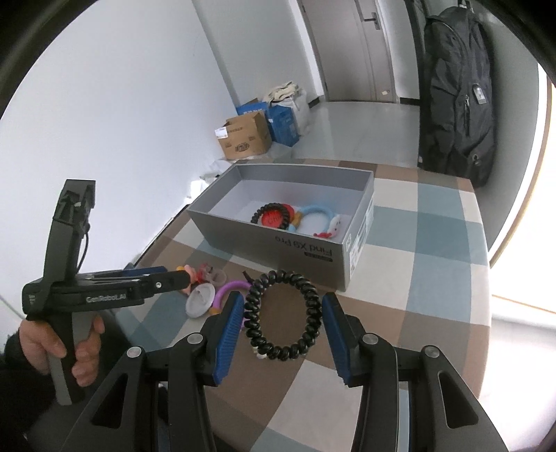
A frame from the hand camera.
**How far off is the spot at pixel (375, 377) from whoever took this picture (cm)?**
5.5

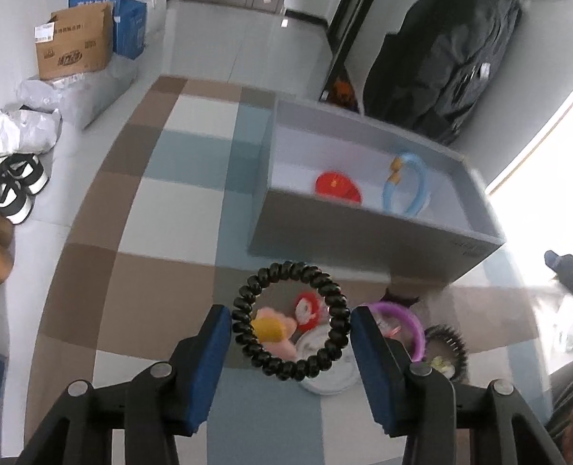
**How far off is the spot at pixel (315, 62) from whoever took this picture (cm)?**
143.4

